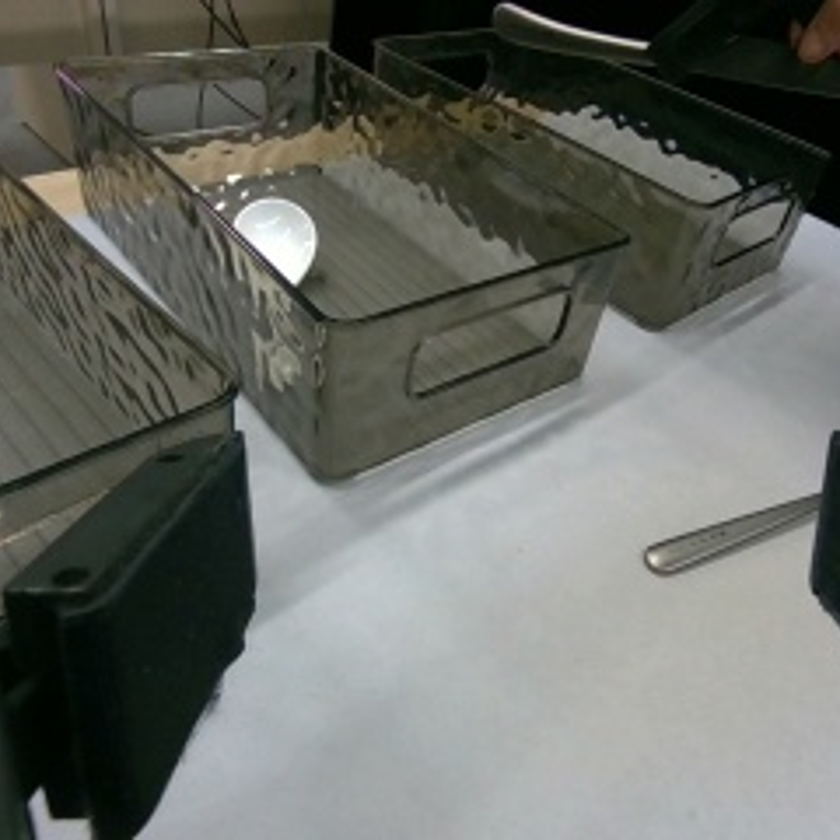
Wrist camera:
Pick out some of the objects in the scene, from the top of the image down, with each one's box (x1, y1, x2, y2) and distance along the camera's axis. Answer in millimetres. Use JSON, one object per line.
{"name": "clear gray plastic bin", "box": [374, 32, 830, 329], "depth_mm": 522}
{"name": "clear gray plastic bin", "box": [60, 46, 626, 480], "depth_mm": 414}

